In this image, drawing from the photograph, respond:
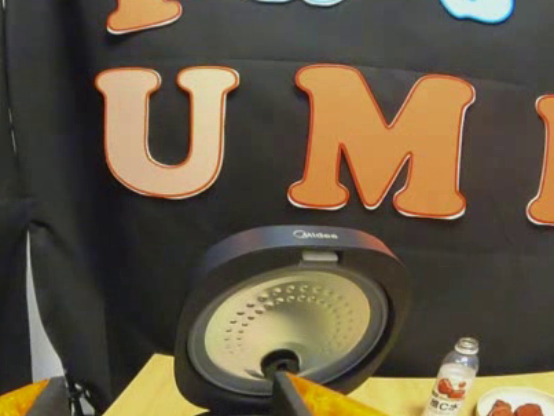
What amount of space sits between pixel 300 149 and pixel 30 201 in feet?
1.992

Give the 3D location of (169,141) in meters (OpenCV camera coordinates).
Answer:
(-0.202, -0.145, 0.809)

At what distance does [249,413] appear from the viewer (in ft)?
1.403

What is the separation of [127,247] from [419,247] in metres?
0.601

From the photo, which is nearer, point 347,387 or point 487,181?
point 347,387

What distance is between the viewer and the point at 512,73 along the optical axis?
77.5cm

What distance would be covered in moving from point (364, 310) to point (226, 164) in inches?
19.37

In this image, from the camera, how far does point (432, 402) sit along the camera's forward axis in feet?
2.097

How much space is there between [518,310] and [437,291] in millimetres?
224

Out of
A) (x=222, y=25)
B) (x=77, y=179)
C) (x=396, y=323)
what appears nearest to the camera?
(x=396, y=323)

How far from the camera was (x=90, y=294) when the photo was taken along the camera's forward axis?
0.942 meters

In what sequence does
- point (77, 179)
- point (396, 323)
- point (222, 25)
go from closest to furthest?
1. point (396, 323)
2. point (222, 25)
3. point (77, 179)

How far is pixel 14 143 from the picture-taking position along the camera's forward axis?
0.848 metres

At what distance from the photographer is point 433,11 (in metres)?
0.760

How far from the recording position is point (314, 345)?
16.44 inches

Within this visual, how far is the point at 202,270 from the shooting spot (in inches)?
13.39

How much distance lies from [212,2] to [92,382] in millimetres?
1089

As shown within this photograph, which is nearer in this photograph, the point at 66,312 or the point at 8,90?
the point at 8,90

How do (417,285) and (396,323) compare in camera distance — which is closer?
(396,323)

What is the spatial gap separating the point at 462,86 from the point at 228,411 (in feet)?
2.441

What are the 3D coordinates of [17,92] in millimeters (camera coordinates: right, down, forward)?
(-547, -286, 793)

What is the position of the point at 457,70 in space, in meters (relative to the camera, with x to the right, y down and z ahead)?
(0.369, -0.291, 0.778)

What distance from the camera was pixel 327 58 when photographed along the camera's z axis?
30.63 inches
